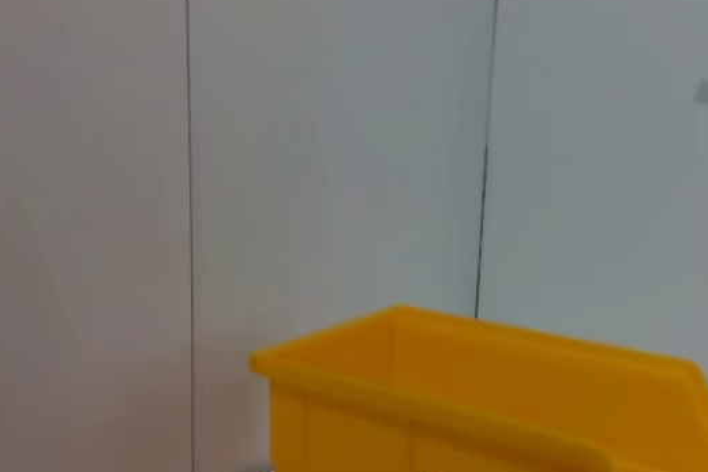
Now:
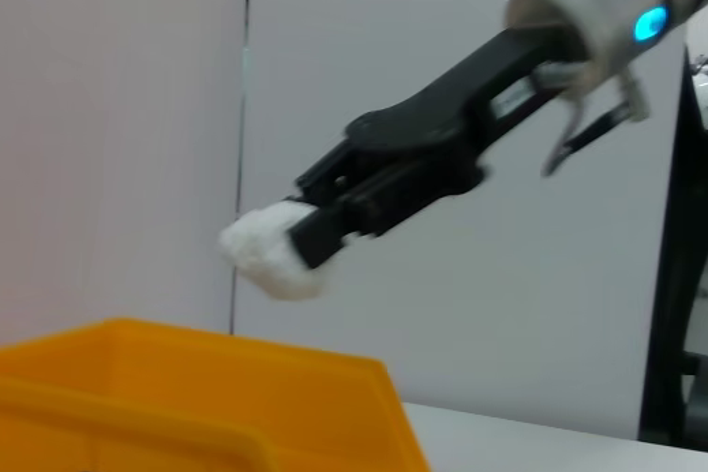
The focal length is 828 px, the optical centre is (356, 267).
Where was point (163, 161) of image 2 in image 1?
[420, 143]
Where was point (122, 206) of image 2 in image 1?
[384, 190]
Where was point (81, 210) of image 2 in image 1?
[350, 196]
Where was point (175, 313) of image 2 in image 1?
[428, 295]
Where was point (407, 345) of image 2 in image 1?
[672, 332]
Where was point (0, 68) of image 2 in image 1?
[286, 61]
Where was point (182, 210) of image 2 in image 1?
[435, 192]
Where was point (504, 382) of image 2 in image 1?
out of view
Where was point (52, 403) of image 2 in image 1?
[370, 397]
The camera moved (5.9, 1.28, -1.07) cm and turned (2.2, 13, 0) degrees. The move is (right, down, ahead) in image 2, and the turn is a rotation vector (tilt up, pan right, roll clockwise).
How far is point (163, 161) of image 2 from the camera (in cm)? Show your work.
Match in image 1: (420, 143)
Lens distortion: small
With the camera's turn undone = (420, 143) rotated by (-2.2, -13, 0) degrees = (231, 175)
Shift in x = 231 - 163 = 68 px
Pixels from centre = 231 - 356 = -125 px
Depth = (focal length × move right - pixels from centre × move ahead) / shift = (828 × 5.9 - (-125) × (-1.07)) / 68 = (4885.2 - 133.75) / 68 = 4751.45 / 68 = 69.9 cm
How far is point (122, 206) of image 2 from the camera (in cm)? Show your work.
Match in image 1: (384, 190)
Lens distortion: small
With the camera's turn undone = (384, 190) rotated by (-2.2, -13, 0) degrees = (194, 221)
Shift in x = 194 - 122 = 72 px
Pixels from centre = 194 - 356 = -162 px
Depth = (focal length × move right - pixels from centre × move ahead) / shift = (828 × 5.9 - (-162) × (-1.07)) / 72 = (4885.2 - 173.34) / 72 = 4711.86 / 72 = 65.4 cm
